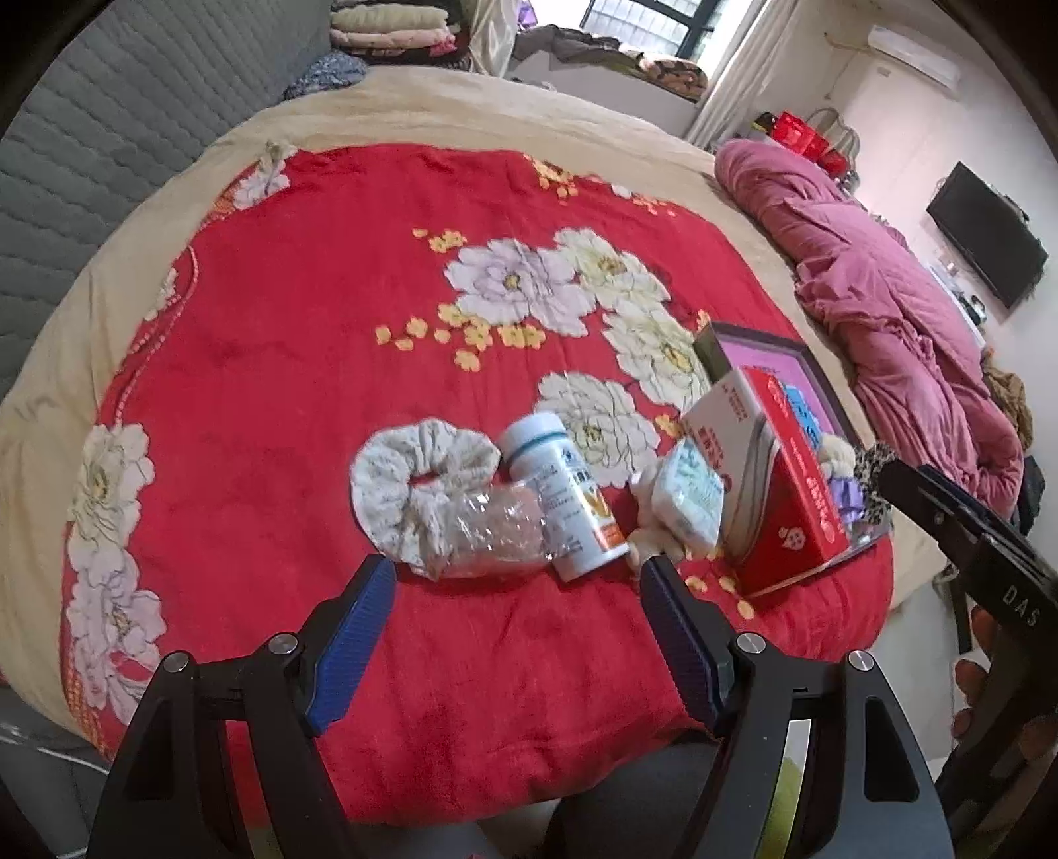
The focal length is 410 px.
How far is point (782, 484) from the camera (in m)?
0.26
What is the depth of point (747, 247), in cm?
74.4
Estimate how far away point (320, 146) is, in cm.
49.0
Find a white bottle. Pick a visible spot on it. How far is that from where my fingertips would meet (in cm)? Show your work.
Where the fingertips would meet: at (521, 558), depth ≈ 13.1 cm
White bottle: at (537, 451), depth ≈ 26.5 cm
Forward = object depth - fingertip depth = 26.5 - 13.1 = 13.4 cm
Right of the fingertips ≈ 1.1 cm
Down from the fingertips ≈ -3.5 cm
Total distance = √(forward² + right² + down²) = √(13.4² + 1.1² + (-3.5)²) = 13.9 cm
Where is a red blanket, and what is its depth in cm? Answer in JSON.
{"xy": [310, 323], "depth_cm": 30.7}
